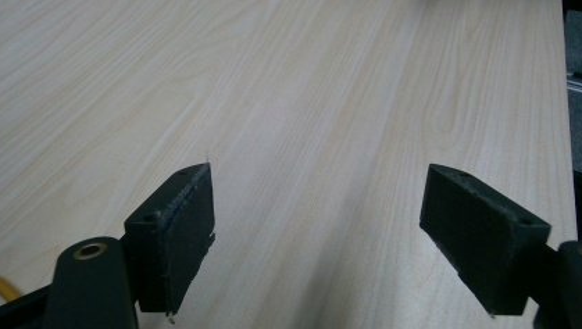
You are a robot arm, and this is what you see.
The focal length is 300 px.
**Please report the distance between the lens and point (367, 245). Roughly is fine. Reply in plain English.**
The depth is 15 cm.

**Need depth of point (509, 290) from the camera. Roughly is fine. Reply in plain English.**
It's 7 cm away.

**Tell me the distance from the camera to point (553, 20). Roughly is fine. Reply in plain English.**
24 cm from the camera.

**So how far is point (75, 56) from point (392, 49)? Roughly is fine. Reply in plain English.**
About 24 cm, straight-line.

**Please tell me the depth of point (392, 49) as seen from the camera. Roughly is fine. Reply in plain English.**
That's 23 cm.

**How far is point (128, 102) from me, looking through this camera? Roughly is fine. Reply in plain English.**
Its depth is about 20 cm.

**How far from the camera would you say point (75, 56) is? Roughly is fine. Reply in plain English.**
Depth: 23 cm.

**Range to point (64, 17)? Roughly is fine. Reply in plain English.**
About 26 cm.

